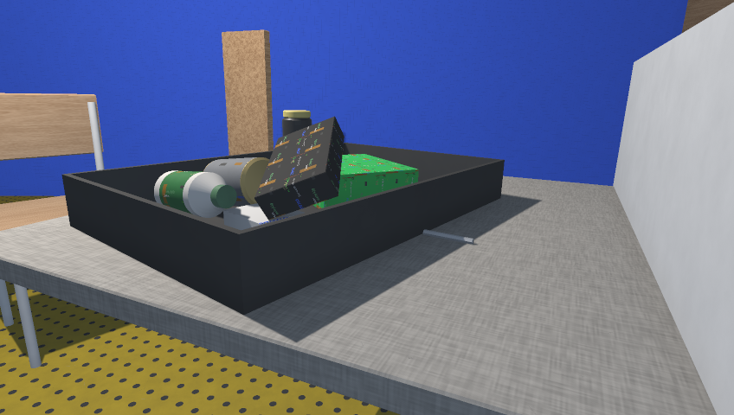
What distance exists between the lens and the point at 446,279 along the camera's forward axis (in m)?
0.462

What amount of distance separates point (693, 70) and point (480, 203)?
1.236ft

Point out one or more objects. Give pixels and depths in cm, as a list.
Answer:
- box (302, 169): 53.2 cm
- bottle (195, 193): 54.6 cm

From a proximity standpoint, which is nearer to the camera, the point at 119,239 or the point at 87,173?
the point at 119,239

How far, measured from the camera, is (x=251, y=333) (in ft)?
1.156

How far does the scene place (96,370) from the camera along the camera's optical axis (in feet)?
4.524

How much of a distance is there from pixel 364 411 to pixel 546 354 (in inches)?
40.11

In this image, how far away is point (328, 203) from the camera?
69.9 cm

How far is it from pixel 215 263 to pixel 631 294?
0.409 meters

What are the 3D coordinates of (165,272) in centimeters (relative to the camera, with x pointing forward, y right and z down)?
(45.8, -21.4, 6.9)

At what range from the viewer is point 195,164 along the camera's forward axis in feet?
2.443

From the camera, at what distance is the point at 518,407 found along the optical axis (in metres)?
0.274

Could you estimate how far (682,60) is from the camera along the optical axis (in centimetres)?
48.9

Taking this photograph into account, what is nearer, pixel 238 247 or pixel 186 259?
pixel 238 247

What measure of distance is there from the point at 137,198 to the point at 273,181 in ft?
0.498

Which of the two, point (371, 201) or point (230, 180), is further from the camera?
point (230, 180)

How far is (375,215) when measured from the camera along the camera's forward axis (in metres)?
0.513

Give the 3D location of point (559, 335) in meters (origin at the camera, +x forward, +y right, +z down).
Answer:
(0.359, 0.160, 0.106)
